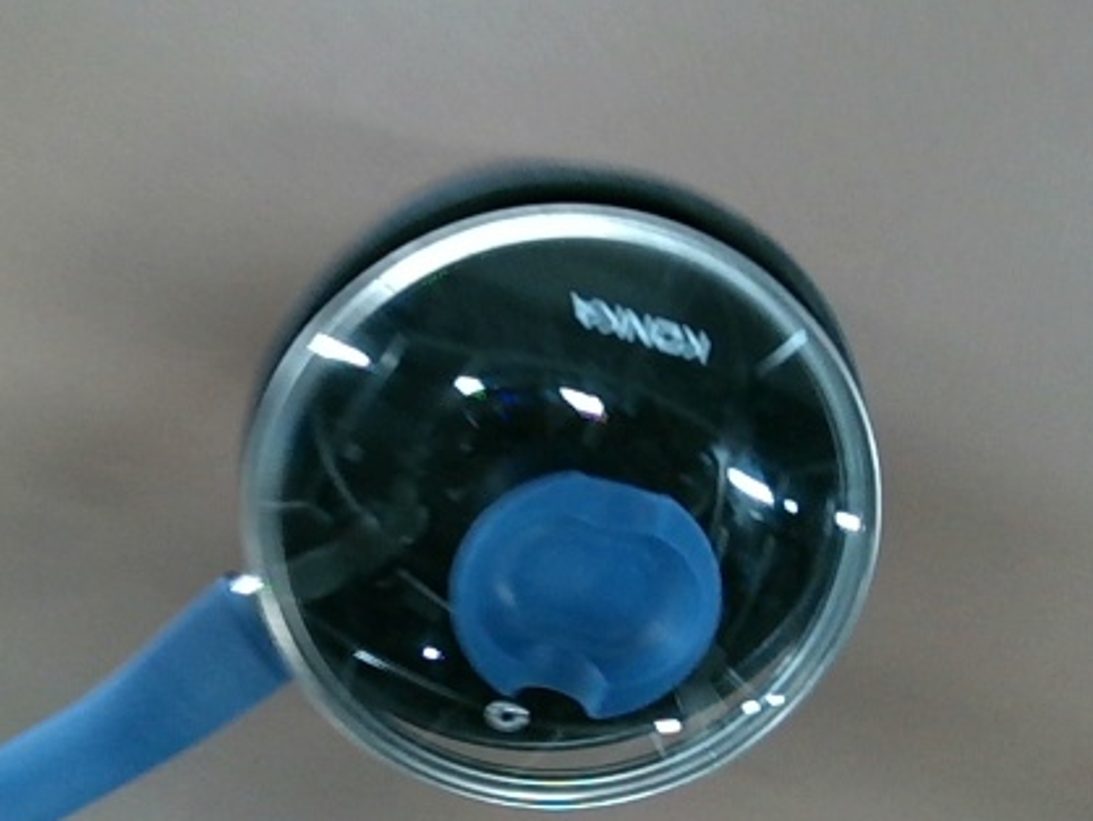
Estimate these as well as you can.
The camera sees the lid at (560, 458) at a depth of 24.7 cm.
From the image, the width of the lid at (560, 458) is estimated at 16.5 cm.
